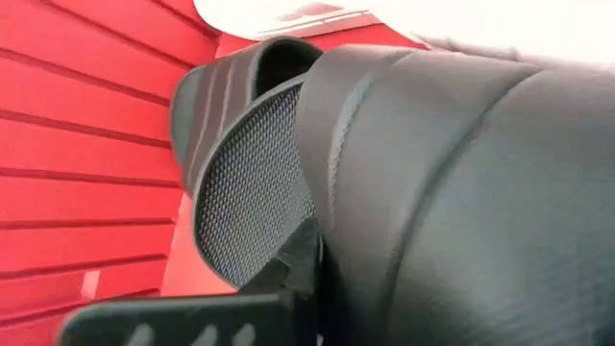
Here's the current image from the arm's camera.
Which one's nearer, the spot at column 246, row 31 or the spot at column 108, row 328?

The spot at column 108, row 328, I think.

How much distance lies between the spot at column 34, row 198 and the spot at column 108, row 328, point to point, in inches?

7.7 inches

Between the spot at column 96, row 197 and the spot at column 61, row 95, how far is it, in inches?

It's about 2.5 inches.

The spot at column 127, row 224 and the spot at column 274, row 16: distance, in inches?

They're about 6.6 inches apart.

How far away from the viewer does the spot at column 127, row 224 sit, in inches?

8.4 inches, roughly.

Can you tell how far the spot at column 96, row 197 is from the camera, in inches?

7.8 inches.

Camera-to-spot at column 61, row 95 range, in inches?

Somewhere near 7.0 inches.

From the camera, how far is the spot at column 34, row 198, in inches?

I'd estimate 6.9 inches.

